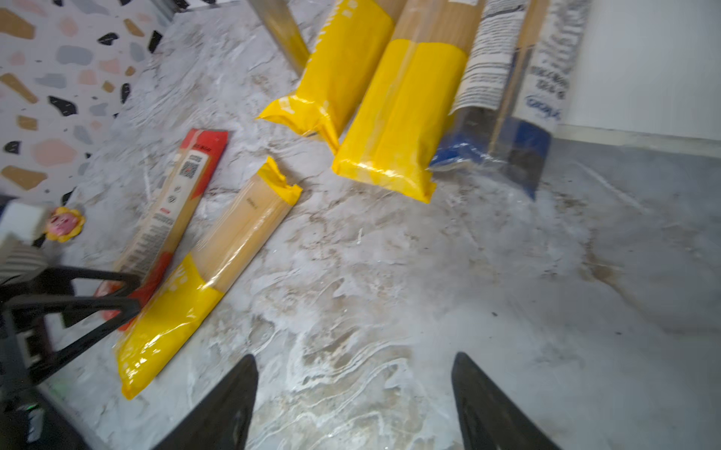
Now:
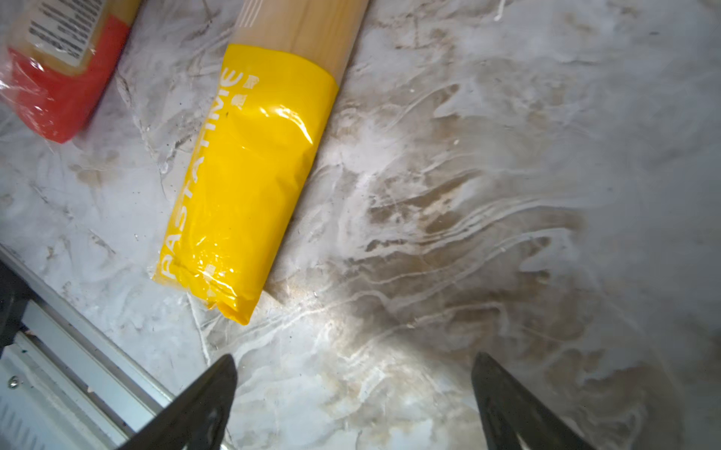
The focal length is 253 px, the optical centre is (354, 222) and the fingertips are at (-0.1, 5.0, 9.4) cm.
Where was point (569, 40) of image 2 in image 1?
[391, 252]
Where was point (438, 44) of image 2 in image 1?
[332, 257]
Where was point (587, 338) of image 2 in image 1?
[425, 429]
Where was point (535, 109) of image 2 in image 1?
[381, 289]
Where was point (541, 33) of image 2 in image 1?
[378, 249]
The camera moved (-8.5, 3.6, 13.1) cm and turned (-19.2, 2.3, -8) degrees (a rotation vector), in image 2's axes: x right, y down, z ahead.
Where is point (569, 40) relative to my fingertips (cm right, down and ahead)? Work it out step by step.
In image 1: (391, 252)
Lens distortion: small
With the camera's turn undone = (391, 252) rotated by (19.2, -2.3, 8) degrees = (382, 171)
Shift in x = 382 − 569 = -187 px
Pixels from centre = 382 − 354 = 28 px
Depth = (focal length × move right − pixels from centre × move ahead) ÷ shift = (253 × (-8.5) − 28 × 13.1) ÷ (-187) = (-2150.5 − 366.8) ÷ (-187) = -2517.3 ÷ (-187) = 13.5 cm
Right of the camera ≈ 11.5 cm
Down from the camera ≈ -9.1 cm
From the fingertips = (right, down, depth) − fingertips = (11.5, -9.1, 13.5) − (-0.1, 5.0, 9.4) = (11.6, -14.1, 4.1) cm
If I closed now, would that point be between the fingertips? no
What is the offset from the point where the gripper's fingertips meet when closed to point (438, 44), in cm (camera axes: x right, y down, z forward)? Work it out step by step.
In image 1: (332, 257)
Lens distortion: small, but non-square pixels can throw off triangulation
Depth by eye ≈ 15.1 cm
Right of the camera ≈ 5.0 cm
Down from the camera ≈ -10.0 cm
From the fingertips = (right, down, depth) − fingertips = (5.0, -10.0, 15.1) − (-0.1, 5.0, 9.4) = (5.1, -15.0, 5.7) cm
If I closed now, would that point be between the fingertips? no
